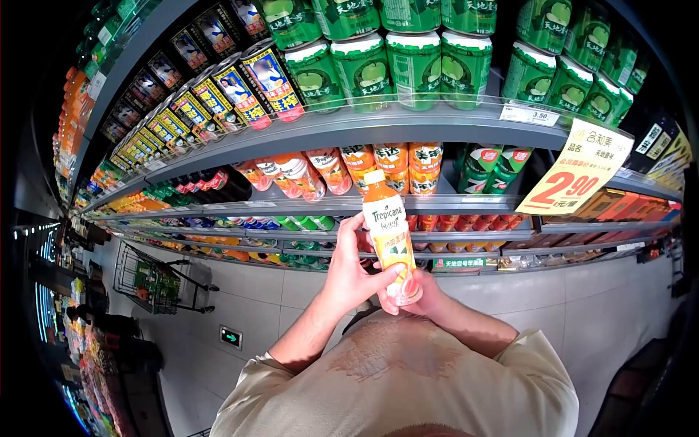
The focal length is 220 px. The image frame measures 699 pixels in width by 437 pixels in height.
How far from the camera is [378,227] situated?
315mm

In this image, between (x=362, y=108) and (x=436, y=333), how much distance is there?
38.7cm

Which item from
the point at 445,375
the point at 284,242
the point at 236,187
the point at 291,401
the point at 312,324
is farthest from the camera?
the point at 284,242

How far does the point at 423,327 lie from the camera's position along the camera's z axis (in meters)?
0.372

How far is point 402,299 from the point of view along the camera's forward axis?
0.333m

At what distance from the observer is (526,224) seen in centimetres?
67.8

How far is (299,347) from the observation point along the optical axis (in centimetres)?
34.6

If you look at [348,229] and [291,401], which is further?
[348,229]

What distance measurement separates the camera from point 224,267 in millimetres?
1858

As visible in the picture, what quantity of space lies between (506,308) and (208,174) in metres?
1.870

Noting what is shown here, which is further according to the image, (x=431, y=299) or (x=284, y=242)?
(x=284, y=242)

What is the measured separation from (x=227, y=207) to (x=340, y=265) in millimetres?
497

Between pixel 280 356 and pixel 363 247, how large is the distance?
0.269m

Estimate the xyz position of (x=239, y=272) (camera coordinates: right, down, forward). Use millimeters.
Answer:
(-1096, 481, 1815)

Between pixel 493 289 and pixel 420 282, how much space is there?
4.515ft

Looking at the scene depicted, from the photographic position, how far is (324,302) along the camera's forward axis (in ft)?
1.089

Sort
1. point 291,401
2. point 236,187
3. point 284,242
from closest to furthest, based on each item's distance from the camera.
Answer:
point 291,401
point 236,187
point 284,242

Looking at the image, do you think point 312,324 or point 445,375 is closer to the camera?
point 445,375

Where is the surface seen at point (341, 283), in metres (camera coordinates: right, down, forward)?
(-0.025, 0.093, 0.320)

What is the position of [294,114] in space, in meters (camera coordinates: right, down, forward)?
(-0.097, -0.159, 0.301)

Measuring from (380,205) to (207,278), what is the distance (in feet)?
7.374

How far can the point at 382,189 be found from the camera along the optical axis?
323 mm

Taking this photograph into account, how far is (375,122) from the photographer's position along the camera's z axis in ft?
0.993
